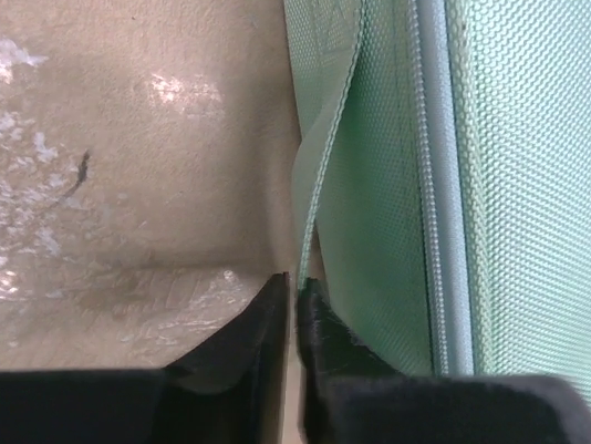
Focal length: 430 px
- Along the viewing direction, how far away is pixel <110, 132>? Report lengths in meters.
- 0.148 m
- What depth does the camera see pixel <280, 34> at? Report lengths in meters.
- 0.161 m
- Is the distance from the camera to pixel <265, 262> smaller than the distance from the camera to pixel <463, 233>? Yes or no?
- no
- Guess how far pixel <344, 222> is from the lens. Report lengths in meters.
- 0.146 m
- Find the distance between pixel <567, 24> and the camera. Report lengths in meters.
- 0.106 m
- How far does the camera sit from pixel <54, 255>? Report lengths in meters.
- 0.151 m
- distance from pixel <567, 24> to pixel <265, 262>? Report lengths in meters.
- 0.131 m
